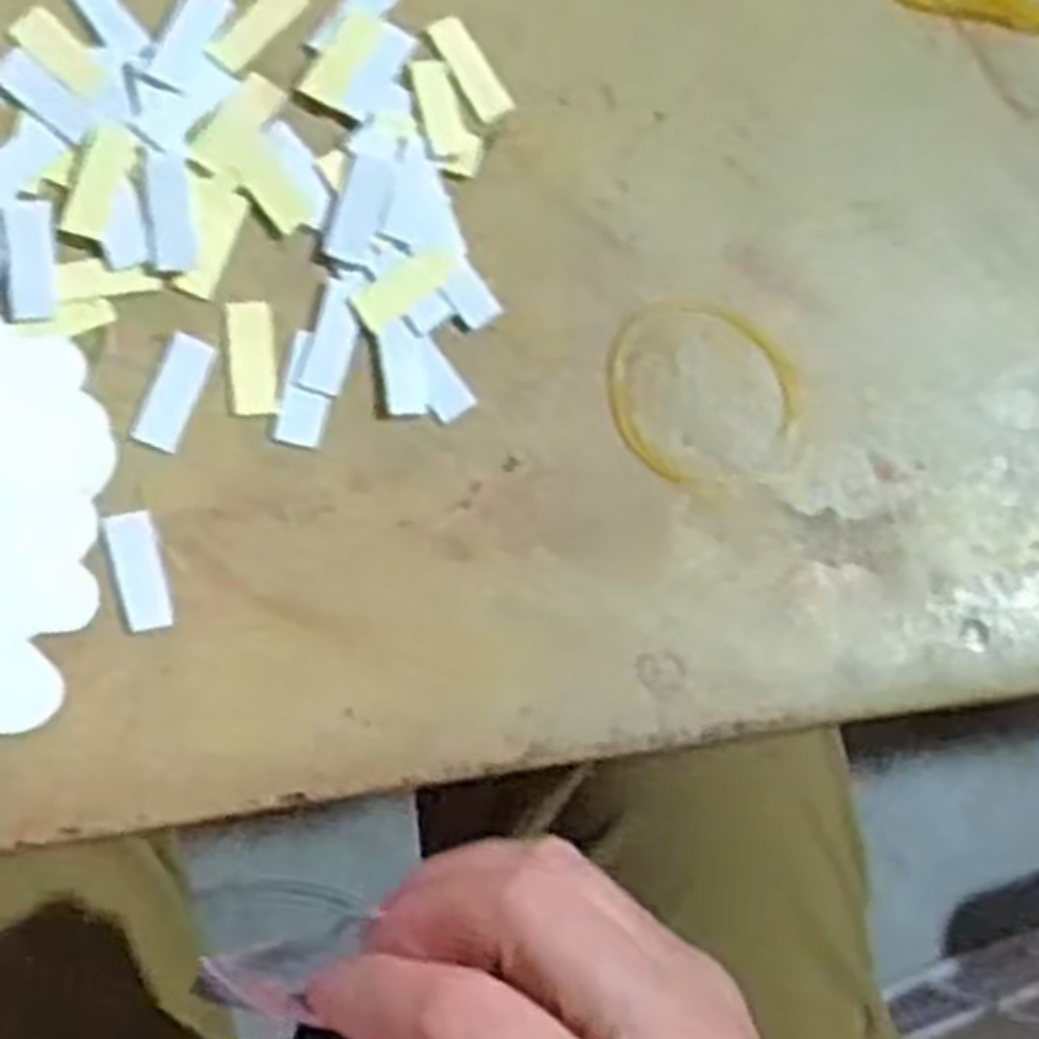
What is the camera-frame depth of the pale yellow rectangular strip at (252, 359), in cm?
31.7
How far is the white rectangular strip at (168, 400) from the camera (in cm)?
31.3
